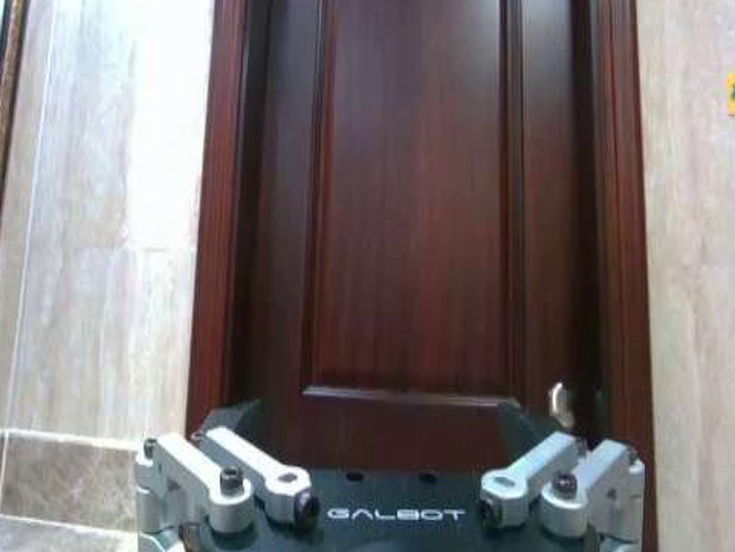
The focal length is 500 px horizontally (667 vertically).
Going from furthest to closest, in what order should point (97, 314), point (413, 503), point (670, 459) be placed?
point (97, 314)
point (670, 459)
point (413, 503)

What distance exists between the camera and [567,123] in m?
1.04

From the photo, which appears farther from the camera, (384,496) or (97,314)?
(97,314)

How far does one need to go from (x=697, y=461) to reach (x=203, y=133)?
101.5 centimetres

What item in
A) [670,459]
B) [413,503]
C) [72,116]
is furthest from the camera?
[72,116]

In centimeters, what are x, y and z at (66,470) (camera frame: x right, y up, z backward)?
(-58.0, -28.0, -94.8)

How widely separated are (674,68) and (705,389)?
0.45 meters

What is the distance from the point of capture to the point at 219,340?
946 mm

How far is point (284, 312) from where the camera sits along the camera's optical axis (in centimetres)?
105.7

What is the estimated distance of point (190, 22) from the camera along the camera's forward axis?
3.497ft

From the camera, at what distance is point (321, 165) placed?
3.575 feet

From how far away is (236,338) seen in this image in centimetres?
98.4

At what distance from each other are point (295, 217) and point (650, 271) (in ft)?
2.27

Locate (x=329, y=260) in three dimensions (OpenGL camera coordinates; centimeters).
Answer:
(-8.2, 2.5, -106.3)

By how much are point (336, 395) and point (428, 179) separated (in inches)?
15.42

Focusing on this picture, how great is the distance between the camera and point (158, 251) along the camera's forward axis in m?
1.00

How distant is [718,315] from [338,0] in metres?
0.90

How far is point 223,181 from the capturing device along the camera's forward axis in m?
0.99

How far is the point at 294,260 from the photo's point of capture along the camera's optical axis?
106.9 centimetres

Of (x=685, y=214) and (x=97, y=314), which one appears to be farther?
(x=97, y=314)

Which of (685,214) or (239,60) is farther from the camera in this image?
(239,60)

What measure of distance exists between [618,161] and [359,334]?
1.807ft

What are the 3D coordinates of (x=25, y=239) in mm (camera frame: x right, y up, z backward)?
(-722, 58, -1023)
